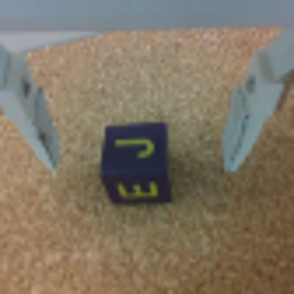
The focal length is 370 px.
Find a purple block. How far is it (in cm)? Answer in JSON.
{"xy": [134, 169], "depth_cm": 19.0}
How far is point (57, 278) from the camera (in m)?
0.20
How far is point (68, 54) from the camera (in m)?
0.31
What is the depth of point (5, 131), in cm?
26.5
